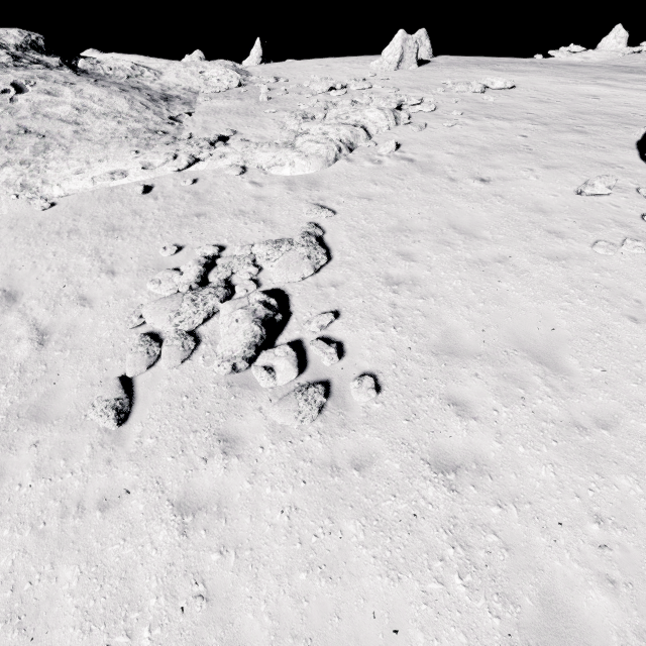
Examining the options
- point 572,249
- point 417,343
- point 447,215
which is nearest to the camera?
point 417,343

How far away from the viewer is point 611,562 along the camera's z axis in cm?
436

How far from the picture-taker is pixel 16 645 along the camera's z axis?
4.30m

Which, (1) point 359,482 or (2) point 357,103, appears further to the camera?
(2) point 357,103

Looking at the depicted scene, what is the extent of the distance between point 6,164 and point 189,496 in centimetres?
1500

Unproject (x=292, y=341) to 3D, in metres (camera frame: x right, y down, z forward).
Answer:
(-0.68, 0.41, 7.09)

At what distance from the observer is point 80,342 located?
750 centimetres

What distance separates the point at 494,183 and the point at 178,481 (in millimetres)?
12152

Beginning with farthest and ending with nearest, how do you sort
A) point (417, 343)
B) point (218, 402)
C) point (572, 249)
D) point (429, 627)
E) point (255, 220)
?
1. point (255, 220)
2. point (572, 249)
3. point (417, 343)
4. point (218, 402)
5. point (429, 627)

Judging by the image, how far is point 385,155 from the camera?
42.3ft

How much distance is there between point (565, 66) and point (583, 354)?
2951 centimetres

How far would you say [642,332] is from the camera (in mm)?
6531

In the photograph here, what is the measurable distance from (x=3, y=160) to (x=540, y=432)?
19075 millimetres

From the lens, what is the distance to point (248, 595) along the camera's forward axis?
4449 mm

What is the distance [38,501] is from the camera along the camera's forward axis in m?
5.41

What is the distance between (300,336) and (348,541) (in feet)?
12.7

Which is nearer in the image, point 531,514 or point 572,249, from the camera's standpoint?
point 531,514

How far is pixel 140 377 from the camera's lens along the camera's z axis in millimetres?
6793

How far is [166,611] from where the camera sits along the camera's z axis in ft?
14.5

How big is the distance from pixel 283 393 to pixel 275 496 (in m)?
1.81

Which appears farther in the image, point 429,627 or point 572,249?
point 572,249

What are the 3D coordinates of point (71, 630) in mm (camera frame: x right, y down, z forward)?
(-3399, 4148, 4359)

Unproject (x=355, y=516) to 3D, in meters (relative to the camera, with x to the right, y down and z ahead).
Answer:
(0.50, 2.95, 4.93)
